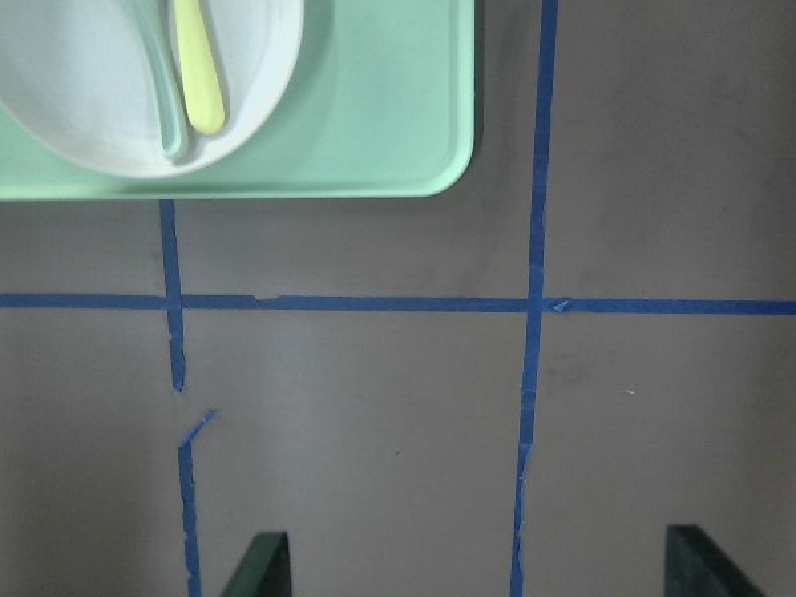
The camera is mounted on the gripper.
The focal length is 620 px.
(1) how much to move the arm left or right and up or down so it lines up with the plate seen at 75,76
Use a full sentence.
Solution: Along its own axes, the gripper should go toward the plate seen at 75,76 by 23.1 centimeters to the left and 18.5 centimeters up.
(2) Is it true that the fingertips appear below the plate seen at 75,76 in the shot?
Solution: Yes.
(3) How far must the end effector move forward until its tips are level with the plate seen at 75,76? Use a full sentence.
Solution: Measured along the approach axis, the fingertips are short of the plate seen at 75,76 by 23.6 centimeters.
